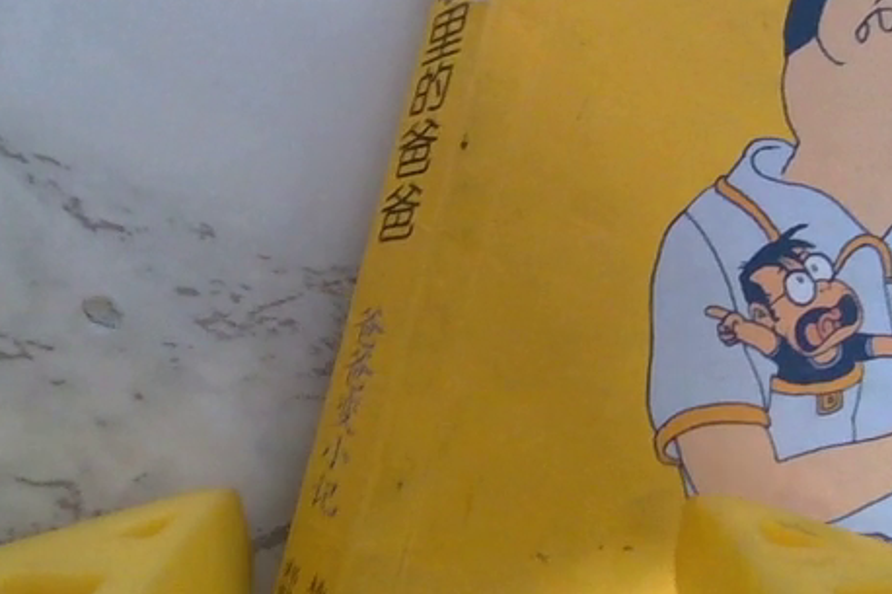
### Tell me if the tool tip is pointed at the cover at <612, 219> with no more than 2 cm of miss.
(A) No
(B) Yes
(A)

### How far must the jaws travel forward to reach the level of the cover at <612, 219> in cm?
1.6 cm

